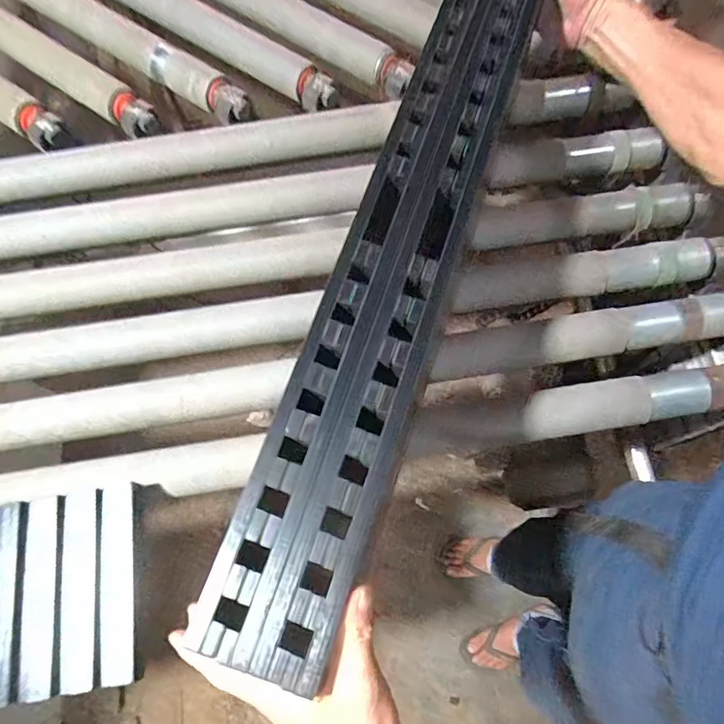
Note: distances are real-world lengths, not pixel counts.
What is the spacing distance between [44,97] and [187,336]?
61.1 cm

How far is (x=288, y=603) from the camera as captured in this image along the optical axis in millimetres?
319

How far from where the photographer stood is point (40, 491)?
1.715ft

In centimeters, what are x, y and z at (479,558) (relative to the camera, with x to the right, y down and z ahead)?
(30.4, 51.0, 128.8)

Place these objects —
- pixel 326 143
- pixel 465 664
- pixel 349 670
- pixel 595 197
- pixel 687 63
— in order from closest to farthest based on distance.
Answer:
pixel 349 670 → pixel 687 63 → pixel 595 197 → pixel 326 143 → pixel 465 664

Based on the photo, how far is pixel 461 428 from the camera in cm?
53.5

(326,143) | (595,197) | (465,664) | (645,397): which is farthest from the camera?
(465,664)

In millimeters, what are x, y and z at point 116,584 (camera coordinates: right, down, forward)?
(-229, 210, 484)

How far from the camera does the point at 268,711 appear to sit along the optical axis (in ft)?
1.032

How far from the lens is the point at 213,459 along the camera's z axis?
548mm

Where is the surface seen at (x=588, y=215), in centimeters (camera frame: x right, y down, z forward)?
(28.2, -18.0, 63.0)

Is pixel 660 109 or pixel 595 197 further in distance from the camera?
pixel 595 197

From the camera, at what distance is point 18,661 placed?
460 millimetres

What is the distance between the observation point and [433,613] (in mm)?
1269

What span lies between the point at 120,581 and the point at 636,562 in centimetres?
48.6

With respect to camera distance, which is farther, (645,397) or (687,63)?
(645,397)

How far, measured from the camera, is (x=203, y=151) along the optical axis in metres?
0.698

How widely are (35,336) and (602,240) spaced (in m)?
0.691

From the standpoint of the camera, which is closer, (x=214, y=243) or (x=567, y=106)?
(x=214, y=243)

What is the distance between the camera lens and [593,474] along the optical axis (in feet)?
2.732

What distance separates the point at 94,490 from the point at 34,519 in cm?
6.0

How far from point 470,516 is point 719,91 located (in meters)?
1.141

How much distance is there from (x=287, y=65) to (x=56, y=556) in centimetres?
66.4
